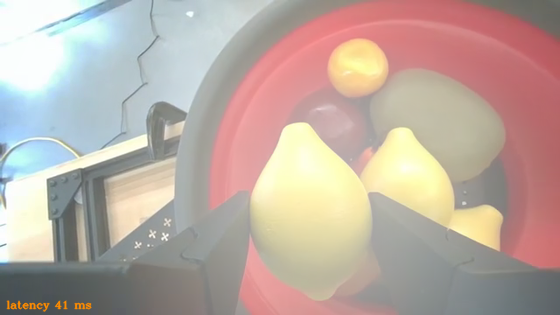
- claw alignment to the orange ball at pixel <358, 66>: 2.9 centimetres to the right, 5.1 centimetres up
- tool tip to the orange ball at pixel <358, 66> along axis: 5.6 centimetres
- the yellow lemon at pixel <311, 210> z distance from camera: 8.3 centimetres
